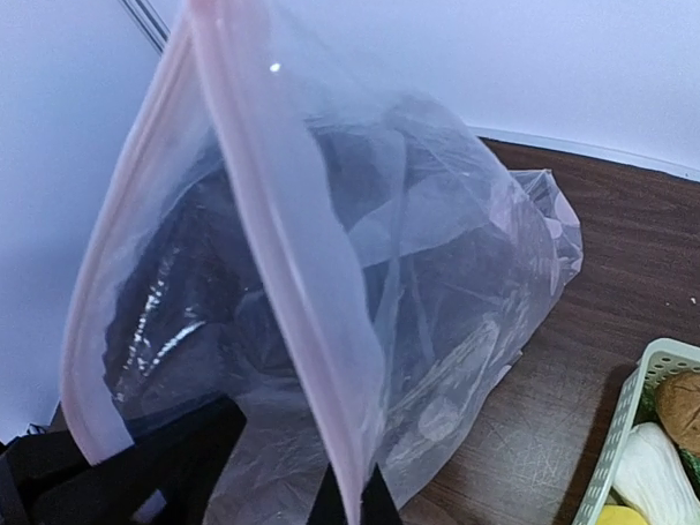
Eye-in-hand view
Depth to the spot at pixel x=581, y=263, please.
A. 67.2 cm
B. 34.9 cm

B. 34.9 cm

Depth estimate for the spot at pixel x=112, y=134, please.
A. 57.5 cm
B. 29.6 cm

A. 57.5 cm

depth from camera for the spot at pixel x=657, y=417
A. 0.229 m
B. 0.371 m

A. 0.229 m

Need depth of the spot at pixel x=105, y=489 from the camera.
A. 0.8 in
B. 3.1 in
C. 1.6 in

B. 3.1 in

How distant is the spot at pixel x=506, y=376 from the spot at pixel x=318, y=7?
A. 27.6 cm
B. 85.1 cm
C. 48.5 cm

C. 48.5 cm

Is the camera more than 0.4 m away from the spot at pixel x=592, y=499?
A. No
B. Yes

A. No

